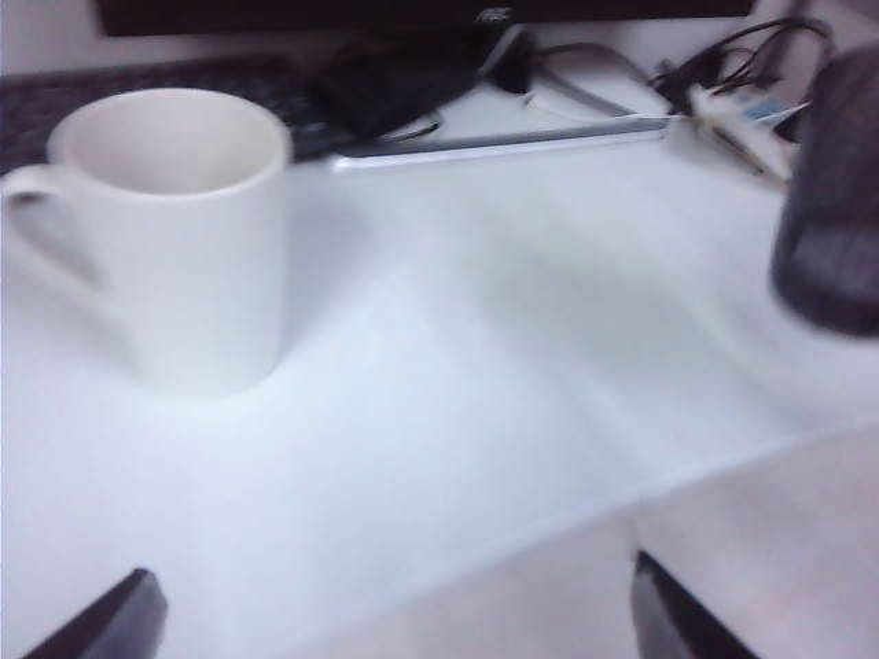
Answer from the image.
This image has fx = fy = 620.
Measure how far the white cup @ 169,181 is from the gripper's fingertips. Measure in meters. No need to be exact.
Estimated at 0.26 meters.
